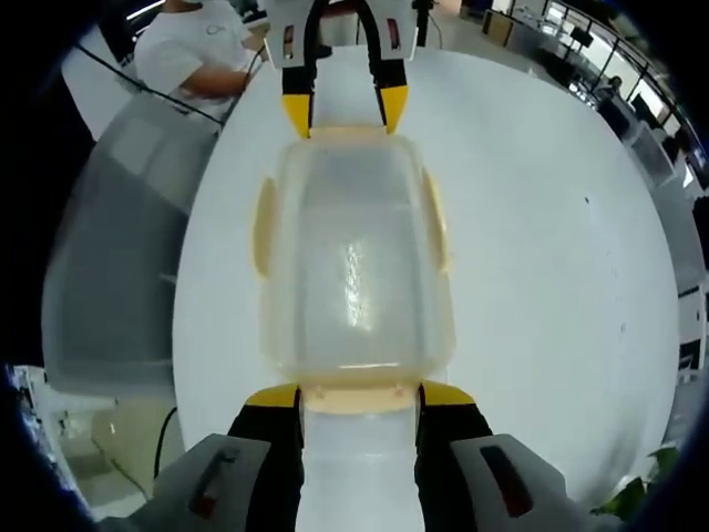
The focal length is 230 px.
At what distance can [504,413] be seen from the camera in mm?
168

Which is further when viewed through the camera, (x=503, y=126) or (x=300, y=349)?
(x=503, y=126)

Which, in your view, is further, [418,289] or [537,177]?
[537,177]

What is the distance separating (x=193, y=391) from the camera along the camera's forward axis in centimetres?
18.7

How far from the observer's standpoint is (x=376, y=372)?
6.12 inches

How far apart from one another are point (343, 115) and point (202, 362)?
0.360 metres

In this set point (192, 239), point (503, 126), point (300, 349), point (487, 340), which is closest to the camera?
point (300, 349)

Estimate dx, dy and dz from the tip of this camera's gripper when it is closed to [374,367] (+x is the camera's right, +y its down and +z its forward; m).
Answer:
(0.000, 0.011, 0.029)

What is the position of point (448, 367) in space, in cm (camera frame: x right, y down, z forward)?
(7.9, 8.4, 18.6)

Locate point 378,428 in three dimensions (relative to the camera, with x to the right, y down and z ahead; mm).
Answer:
(17, 137, 175)

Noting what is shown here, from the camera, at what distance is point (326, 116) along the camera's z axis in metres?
0.279

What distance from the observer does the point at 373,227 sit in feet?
0.621

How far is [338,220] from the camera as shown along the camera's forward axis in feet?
0.631

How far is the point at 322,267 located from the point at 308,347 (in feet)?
0.204

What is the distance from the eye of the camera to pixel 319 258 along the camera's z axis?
0.603 feet

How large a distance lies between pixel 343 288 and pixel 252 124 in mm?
314

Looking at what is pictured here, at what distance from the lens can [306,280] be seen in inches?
7.03

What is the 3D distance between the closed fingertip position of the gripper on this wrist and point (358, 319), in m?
0.047

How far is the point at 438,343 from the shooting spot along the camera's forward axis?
6.51 inches

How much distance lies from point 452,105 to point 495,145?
102 millimetres

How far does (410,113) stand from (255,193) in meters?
0.241

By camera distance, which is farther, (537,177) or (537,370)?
(537,177)

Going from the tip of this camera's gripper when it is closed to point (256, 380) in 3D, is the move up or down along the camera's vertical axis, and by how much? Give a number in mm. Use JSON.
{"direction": "down", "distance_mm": 46}

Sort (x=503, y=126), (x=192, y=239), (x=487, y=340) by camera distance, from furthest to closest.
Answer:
(x=503, y=126), (x=192, y=239), (x=487, y=340)

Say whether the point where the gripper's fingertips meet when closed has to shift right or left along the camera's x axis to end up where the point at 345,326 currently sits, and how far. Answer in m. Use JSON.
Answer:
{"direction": "left", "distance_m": 0.021}

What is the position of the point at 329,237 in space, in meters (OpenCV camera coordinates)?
(-0.024, -0.029, 0.189)

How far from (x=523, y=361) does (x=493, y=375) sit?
0.126ft
